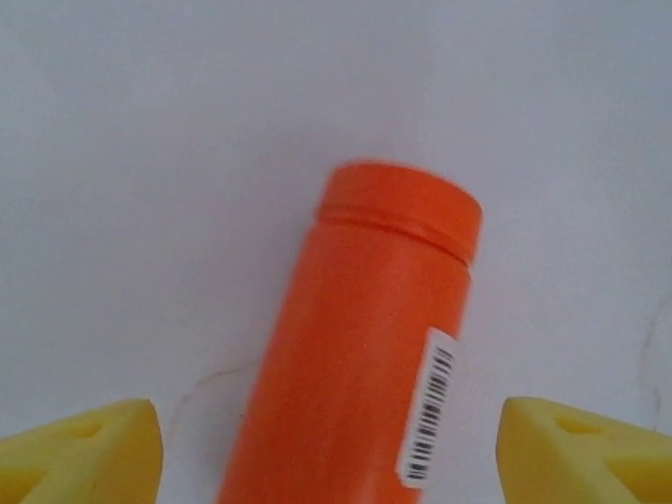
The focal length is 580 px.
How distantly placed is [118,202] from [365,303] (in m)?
0.107

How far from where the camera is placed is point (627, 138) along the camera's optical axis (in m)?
0.225

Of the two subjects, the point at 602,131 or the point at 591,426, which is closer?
the point at 591,426

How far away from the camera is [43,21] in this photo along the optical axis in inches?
8.84

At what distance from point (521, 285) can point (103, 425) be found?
162 millimetres

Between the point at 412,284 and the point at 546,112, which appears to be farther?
the point at 546,112

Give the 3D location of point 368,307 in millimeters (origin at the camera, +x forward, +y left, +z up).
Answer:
(154, -8, -14)

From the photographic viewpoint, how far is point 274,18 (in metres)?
0.231

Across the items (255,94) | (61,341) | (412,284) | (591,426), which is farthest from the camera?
(255,94)

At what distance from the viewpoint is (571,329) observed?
0.673ft

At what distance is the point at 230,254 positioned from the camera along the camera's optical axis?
0.205 m

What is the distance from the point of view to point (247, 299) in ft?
0.660

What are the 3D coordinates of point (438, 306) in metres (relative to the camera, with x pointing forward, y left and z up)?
(0.159, -0.028, -0.015)

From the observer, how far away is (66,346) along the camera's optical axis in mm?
194

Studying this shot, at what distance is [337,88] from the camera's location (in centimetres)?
22.4

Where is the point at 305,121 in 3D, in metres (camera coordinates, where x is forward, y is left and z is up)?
(0.220, 0.012, 0.050)

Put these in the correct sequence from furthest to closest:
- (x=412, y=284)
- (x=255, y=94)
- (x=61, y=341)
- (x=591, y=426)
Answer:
1. (x=255, y=94)
2. (x=61, y=341)
3. (x=412, y=284)
4. (x=591, y=426)

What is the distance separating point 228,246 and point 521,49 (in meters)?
0.143

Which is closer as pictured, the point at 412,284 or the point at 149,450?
the point at 149,450

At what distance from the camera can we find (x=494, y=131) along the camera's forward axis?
22.3 cm

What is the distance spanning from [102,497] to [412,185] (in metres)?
0.114

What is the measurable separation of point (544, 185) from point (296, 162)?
9.4cm

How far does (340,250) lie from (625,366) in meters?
0.114
